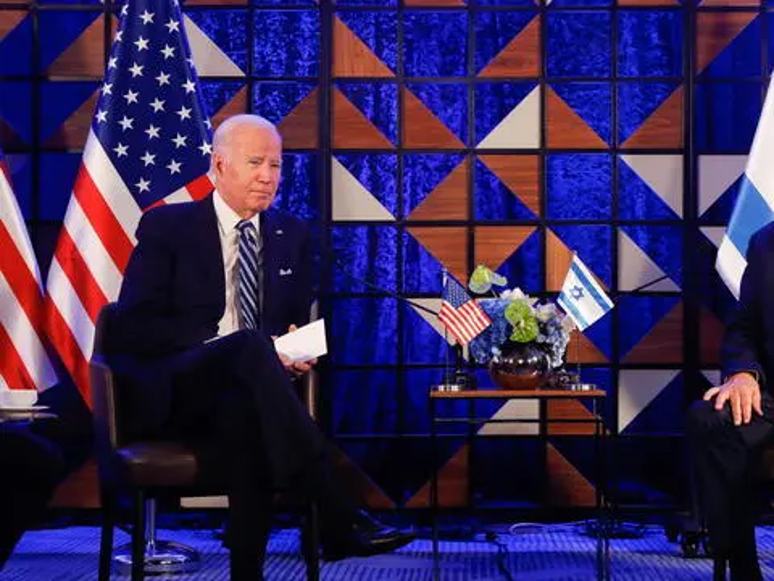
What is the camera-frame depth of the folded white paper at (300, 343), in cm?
374.8
